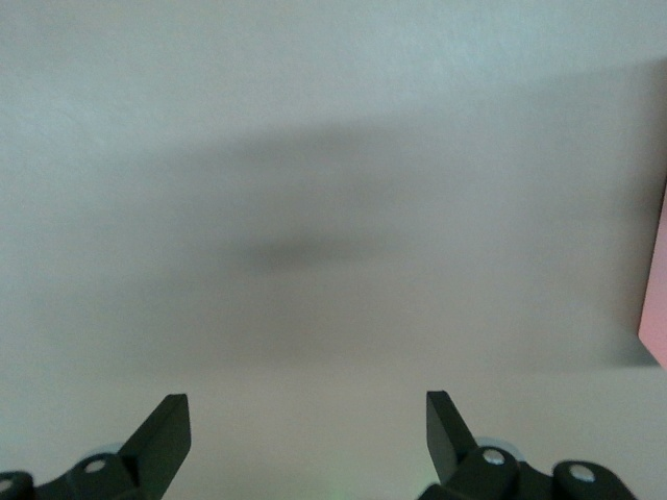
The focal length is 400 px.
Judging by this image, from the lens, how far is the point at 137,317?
52.2 centimetres

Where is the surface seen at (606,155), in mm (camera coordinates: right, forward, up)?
(262, 387, 93)

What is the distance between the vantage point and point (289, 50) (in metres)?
0.381

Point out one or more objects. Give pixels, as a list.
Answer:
- pink tray (657,281)

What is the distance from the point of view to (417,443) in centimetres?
55.3

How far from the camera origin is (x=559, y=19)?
0.349 m

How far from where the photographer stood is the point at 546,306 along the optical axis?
0.455m

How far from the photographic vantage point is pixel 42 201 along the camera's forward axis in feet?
1.552

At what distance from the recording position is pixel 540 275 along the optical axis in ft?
1.447

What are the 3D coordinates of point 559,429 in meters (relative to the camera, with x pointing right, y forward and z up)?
(0.289, 0.518, -0.231)

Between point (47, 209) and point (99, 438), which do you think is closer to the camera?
point (47, 209)

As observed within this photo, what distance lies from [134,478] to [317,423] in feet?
1.573

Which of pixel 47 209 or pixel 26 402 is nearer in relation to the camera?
pixel 47 209

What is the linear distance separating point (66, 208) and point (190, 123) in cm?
19.5

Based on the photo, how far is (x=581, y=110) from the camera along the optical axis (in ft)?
1.230

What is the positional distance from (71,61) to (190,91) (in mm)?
126

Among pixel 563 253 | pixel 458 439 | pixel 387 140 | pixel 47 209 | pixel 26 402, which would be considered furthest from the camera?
pixel 26 402

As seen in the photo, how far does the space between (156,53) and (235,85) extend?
0.273ft
